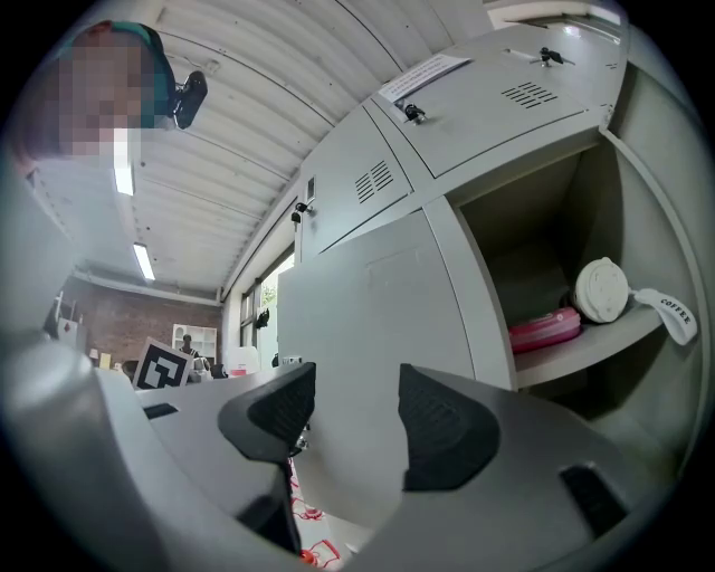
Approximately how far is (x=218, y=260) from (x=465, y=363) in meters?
3.63

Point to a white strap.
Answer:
(670, 307)

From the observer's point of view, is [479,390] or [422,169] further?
[422,169]

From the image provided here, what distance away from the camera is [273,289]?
2.37m

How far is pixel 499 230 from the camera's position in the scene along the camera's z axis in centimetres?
26.4

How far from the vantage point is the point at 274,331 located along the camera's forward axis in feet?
6.72

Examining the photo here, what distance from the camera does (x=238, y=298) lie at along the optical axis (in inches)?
126.04

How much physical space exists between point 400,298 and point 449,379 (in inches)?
4.81

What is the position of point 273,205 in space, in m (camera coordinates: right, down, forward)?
(-0.993, -0.907, 1.772)

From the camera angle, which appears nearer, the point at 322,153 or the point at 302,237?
the point at 302,237

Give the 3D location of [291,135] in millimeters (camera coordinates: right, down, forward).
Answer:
(-587, -1298, 1160)

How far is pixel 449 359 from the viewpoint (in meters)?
0.14

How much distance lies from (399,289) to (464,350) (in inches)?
3.63

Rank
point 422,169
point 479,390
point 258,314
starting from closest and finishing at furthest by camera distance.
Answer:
point 479,390, point 422,169, point 258,314

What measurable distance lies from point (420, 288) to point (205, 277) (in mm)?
4389

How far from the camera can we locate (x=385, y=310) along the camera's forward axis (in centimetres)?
19.5

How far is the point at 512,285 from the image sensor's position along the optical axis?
37.2cm

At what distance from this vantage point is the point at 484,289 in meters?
0.13
